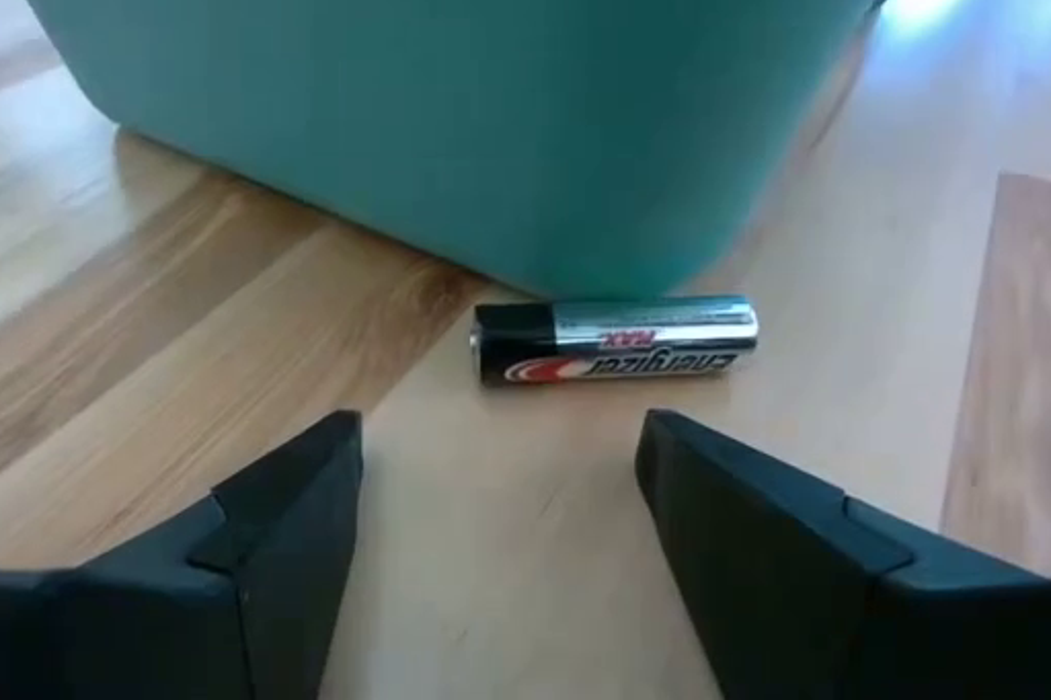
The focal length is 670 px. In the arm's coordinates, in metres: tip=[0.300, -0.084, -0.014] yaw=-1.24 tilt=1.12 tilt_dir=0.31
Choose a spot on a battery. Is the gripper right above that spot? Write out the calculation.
Battery: pixel (540, 341)
Spot straight below the gripper: (500, 477)
Offset right in the image ≈ 0.007 m
Offset up in the image ≈ 0.022 m
Image right, in the arm's axes = (cos(yaw), sin(yaw)) = (cos(-1.24), sin(-1.24)) = (0.325, -0.946)
Image up, in the arm's axes = (-sin(yaw), cos(yaw)) = (0.946, 0.325)
Move = offset right × image right + offset up × image up = 0.007 × (0.325, -0.946) + 0.022 × (0.946, 0.325) = (0.023, 0.001) m
Goal = tip + move = (0.300, -0.084) + (0.023, 0.001) = (0.323, -0.083) m
Length of the move = √(0.023² + 0.001²) = 0.023 m
Lined up (within 0.02 m)? 0.023 ≥ 0.02, so no
